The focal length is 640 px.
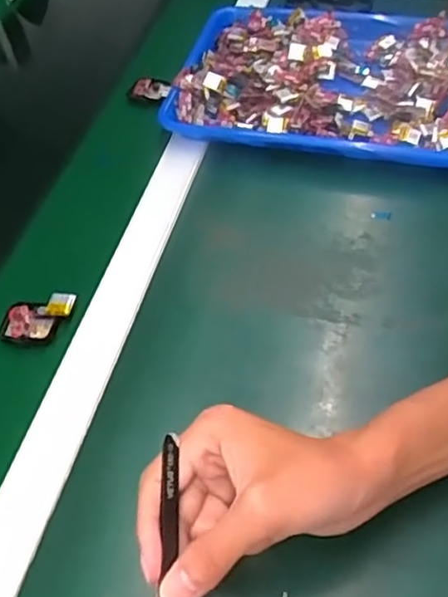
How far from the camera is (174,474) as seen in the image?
342mm

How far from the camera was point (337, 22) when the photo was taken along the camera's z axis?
724mm

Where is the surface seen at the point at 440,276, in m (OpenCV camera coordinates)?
(0.175, -0.018, 0.512)

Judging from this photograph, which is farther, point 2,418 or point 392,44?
point 392,44

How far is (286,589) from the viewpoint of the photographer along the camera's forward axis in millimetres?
384

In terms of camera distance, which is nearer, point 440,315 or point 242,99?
point 440,315

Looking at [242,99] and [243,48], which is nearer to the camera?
[242,99]

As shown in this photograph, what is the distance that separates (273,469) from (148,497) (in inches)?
2.61

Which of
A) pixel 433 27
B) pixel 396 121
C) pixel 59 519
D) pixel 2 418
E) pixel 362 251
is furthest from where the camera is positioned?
pixel 433 27

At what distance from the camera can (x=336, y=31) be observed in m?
0.715

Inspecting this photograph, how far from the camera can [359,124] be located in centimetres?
62.8

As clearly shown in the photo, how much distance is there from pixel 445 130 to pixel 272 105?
169 millimetres

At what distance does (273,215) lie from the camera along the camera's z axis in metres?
0.587

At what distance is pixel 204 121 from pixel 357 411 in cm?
33.5

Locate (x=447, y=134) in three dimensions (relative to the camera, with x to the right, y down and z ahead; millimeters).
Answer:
(213, -157, 597)

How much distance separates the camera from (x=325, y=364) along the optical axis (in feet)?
1.550

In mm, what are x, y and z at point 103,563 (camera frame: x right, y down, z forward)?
(-76, 167, 413)

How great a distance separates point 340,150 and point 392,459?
1.121 ft

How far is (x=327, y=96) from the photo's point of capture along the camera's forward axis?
64.5 centimetres

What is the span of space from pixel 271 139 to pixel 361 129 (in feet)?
0.307

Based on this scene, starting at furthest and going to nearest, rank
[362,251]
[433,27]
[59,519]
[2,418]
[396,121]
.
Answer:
[433,27] > [396,121] > [362,251] > [2,418] > [59,519]

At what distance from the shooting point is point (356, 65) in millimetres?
697

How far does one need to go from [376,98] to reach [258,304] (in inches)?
11.39
